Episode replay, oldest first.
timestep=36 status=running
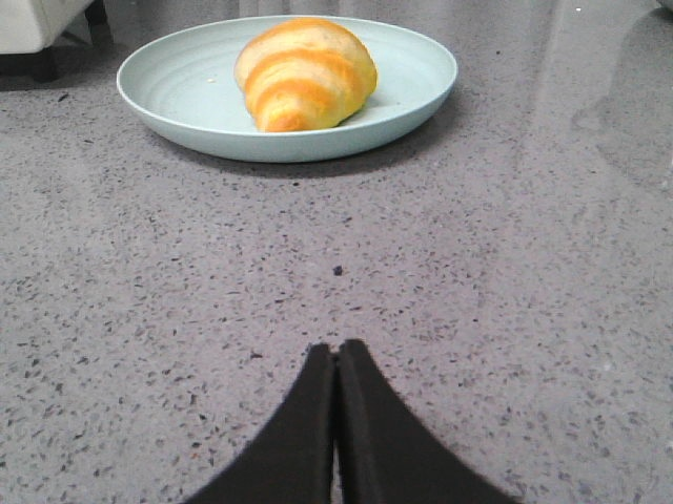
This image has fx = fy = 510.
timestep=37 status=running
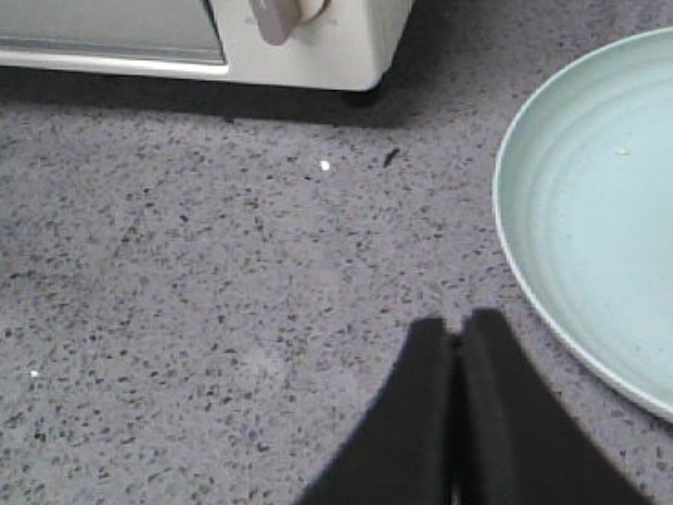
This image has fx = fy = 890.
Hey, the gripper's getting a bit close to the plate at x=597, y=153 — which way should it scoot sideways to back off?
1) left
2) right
1)
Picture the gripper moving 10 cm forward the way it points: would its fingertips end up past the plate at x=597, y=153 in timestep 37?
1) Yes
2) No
2)
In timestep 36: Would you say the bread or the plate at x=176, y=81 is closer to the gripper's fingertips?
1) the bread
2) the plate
1)
